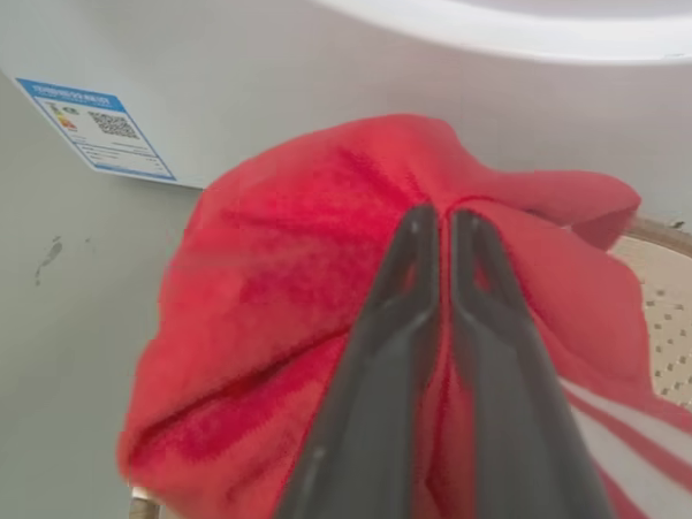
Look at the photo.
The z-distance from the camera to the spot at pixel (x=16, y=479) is 44.4 centimetres.
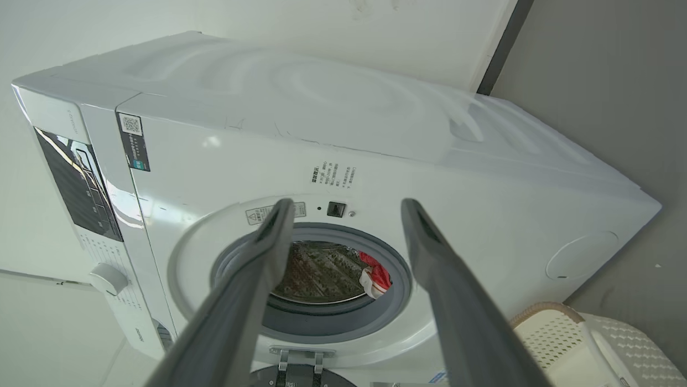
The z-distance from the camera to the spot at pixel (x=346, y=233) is 39.6 centimetres.
